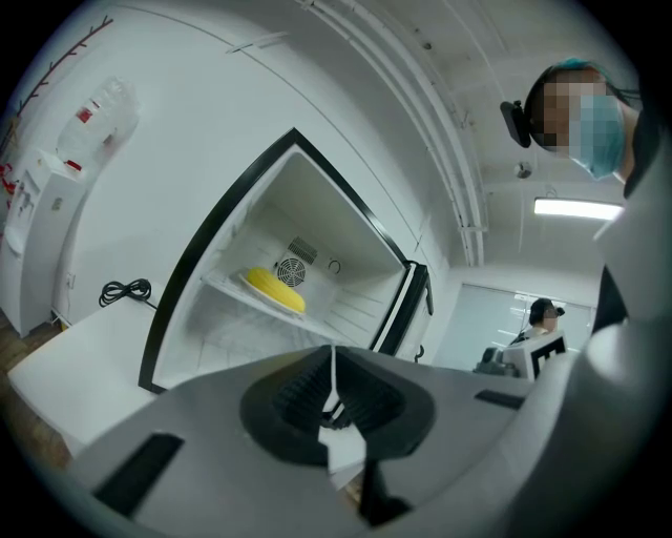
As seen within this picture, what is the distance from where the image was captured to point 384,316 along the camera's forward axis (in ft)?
1.186

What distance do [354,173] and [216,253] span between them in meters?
1.106

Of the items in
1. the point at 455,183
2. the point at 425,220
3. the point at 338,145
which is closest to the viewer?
the point at 338,145

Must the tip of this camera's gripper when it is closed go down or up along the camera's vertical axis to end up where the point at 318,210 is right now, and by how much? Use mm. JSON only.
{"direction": "up", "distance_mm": 179}

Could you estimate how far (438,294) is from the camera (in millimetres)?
2195

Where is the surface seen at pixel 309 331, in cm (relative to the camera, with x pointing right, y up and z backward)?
(-8.6, -20.1, -48.1)

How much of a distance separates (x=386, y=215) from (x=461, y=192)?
950 mm

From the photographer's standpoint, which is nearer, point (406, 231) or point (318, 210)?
point (318, 210)

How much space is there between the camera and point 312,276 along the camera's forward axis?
46.7 centimetres

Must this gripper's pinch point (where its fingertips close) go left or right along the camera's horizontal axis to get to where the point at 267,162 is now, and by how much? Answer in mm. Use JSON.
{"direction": "left", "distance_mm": 100}

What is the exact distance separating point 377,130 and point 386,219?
810 millimetres

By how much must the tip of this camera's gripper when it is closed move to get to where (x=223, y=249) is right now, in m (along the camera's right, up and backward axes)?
(-0.201, 0.086, -0.126)

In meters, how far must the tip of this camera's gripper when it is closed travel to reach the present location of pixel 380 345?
0.280

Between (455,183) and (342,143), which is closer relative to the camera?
(342,143)

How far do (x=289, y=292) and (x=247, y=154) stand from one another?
0.674 meters

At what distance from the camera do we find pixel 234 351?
1.046ft

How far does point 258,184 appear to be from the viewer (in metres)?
0.178

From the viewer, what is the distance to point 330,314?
0.482 metres

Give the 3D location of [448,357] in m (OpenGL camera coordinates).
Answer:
(1.663, -1.318, -1.858)

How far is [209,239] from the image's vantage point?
15.4 cm

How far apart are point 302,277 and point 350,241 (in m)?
0.171

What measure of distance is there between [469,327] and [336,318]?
100.31 inches

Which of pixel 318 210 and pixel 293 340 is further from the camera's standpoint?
pixel 293 340

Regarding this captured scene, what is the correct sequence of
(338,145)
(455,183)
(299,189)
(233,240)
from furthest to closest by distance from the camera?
1. (455,183)
2. (338,145)
3. (233,240)
4. (299,189)

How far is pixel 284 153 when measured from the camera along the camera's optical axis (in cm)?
18.9

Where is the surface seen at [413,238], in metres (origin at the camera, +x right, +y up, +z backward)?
(0.808, 0.323, -1.546)

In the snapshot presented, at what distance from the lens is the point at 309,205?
322 mm
